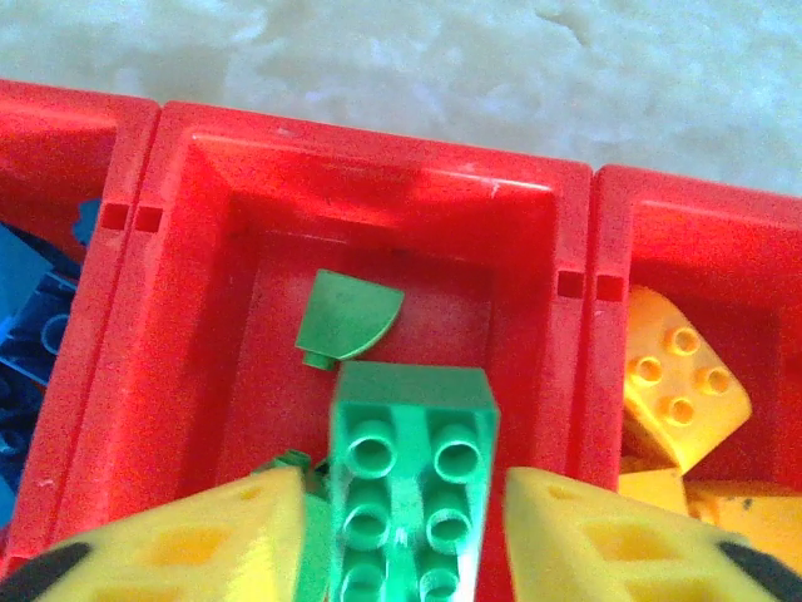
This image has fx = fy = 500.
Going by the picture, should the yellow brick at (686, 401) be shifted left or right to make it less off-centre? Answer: Left
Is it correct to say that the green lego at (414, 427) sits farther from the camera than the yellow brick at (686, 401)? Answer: No
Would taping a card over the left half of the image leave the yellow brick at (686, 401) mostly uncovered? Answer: Yes
